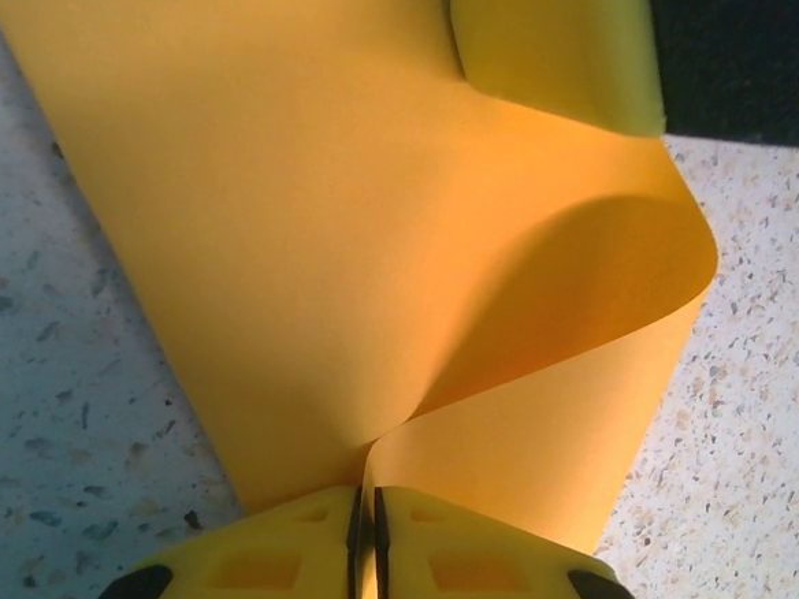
To point right at the paper @ 420,279, the image-frame shift for the gripper is up.
The left-right offset of the paper @ 420,279 with respect to the end effector is 0.8 cm right.
Ignoring sideways offset, the paper @ 420,279 is ahead of the fingertips along the tool axis by 1.6 cm.
